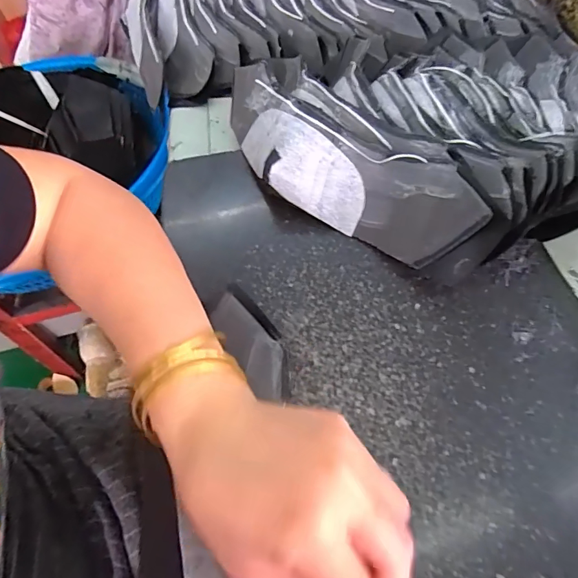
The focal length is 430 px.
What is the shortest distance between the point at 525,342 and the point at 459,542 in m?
0.13

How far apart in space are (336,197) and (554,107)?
24.8 centimetres

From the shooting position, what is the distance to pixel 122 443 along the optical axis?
1.235 ft

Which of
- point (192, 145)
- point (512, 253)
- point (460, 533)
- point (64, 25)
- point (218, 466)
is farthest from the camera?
point (64, 25)

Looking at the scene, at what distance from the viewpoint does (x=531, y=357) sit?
278 mm

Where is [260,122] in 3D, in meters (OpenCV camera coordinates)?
(-0.024, -0.156, 0.377)

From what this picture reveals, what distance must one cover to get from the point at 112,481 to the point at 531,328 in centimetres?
32.2

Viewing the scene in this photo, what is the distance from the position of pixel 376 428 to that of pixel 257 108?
0.961 ft

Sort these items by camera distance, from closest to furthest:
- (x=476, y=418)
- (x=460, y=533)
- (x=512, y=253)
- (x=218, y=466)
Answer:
(x=218, y=466), (x=460, y=533), (x=476, y=418), (x=512, y=253)

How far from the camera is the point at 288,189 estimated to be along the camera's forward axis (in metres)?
0.34

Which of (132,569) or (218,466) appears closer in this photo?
(218,466)

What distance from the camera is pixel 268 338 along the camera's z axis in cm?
29.3

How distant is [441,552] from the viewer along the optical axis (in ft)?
0.77

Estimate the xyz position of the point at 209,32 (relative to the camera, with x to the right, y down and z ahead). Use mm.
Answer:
(-97, -325, 503)

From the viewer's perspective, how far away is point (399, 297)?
0.31m

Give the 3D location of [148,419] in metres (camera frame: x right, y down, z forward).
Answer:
(-0.069, 0.062, 0.235)

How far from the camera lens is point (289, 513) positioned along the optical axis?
183 mm

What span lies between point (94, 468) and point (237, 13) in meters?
0.50

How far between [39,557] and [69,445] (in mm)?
77

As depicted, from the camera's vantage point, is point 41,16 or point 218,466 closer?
point 218,466

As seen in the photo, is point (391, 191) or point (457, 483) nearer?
point (457, 483)

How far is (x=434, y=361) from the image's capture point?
28.4 centimetres

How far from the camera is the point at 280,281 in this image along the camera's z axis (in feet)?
1.08
